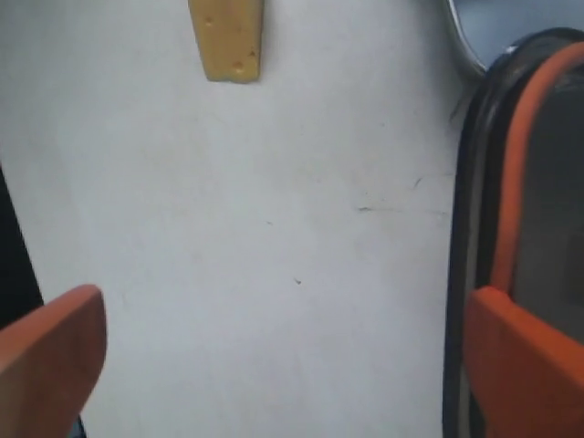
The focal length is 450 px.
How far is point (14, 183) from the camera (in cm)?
29.3
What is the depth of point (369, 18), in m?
0.26
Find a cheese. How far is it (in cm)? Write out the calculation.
Pixel: (227, 37)
Edge pixels: (196, 41), (261, 41)
Apparent span = 261 − 196 = 65 px
True span ≈ 3.6 cm
Distance from the camera = focal length × true span ÷ apparent span = 450 × 3.6 ÷ 65 = 24.9 cm
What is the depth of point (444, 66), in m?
0.25
